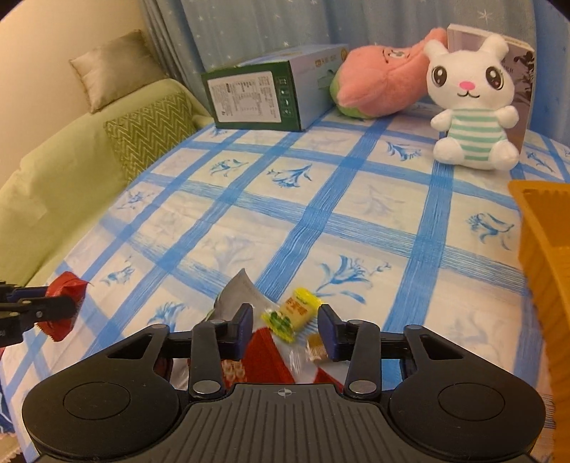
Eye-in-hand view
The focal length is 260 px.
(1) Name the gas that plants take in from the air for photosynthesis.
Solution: Carbon dioxide
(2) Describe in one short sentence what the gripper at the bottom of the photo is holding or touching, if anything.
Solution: Its black jaws are around some small wrapped packets, but it isn't clear whether it is gripping them.
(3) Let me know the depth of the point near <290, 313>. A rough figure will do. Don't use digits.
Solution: Twenty centimetres.
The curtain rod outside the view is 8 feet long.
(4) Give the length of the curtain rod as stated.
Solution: 8 feet
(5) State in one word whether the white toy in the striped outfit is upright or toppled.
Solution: Upright
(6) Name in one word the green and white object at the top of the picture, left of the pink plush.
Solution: Box
